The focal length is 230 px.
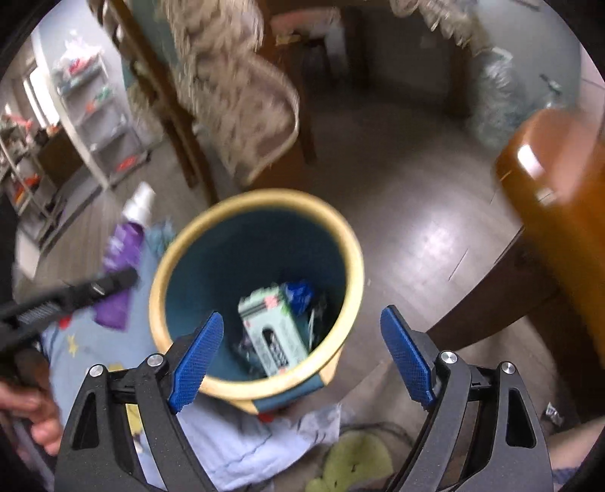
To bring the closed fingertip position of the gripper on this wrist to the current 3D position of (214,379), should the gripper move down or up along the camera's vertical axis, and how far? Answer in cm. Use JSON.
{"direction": "down", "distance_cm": 8.7}

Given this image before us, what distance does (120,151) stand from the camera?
3.678 feet

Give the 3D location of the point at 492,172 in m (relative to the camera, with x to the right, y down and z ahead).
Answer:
(0.730, -0.298, 0.640)

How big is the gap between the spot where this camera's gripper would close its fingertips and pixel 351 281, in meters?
0.10

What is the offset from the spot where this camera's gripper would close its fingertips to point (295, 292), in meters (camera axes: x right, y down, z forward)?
(-0.015, 0.041, 0.289)

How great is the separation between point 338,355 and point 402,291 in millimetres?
343

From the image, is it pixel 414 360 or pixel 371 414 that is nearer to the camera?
pixel 414 360

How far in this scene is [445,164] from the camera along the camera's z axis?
2.284 feet

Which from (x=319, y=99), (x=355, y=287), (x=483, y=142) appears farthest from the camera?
(x=319, y=99)

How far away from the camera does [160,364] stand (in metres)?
0.06

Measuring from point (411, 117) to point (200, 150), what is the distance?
3.242 ft

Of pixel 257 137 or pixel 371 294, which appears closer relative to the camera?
pixel 257 137

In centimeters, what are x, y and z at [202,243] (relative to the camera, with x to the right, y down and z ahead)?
(-14.6, -0.9, 31.7)

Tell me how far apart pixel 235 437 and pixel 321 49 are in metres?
1.81

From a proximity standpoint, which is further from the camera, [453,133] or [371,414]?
[453,133]

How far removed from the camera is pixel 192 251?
307 mm

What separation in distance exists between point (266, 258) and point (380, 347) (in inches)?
10.95

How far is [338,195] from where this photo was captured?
0.68 meters

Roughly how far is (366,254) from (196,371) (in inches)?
20.13

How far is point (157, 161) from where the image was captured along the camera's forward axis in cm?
114.8

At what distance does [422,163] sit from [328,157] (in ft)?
1.13

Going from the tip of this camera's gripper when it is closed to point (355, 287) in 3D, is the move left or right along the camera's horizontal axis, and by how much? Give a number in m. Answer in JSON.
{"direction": "right", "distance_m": 0.048}

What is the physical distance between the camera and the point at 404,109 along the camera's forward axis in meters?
0.99

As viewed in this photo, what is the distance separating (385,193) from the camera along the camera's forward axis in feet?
2.14

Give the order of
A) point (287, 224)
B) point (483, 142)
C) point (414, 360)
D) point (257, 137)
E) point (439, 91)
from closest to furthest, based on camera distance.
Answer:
point (414, 360)
point (257, 137)
point (287, 224)
point (483, 142)
point (439, 91)

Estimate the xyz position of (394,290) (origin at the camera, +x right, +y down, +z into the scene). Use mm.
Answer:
(200, 90, 480)

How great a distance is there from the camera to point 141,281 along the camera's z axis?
300mm
